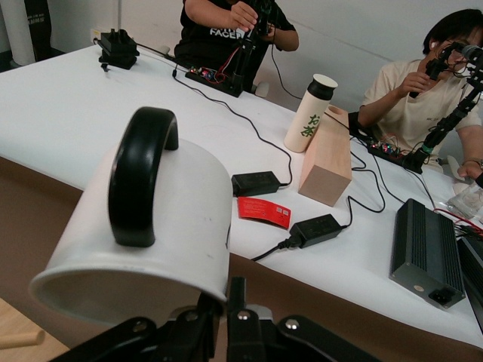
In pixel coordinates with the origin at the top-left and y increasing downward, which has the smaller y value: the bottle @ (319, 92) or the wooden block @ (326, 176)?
the bottle
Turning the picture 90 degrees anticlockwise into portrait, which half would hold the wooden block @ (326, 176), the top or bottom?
top
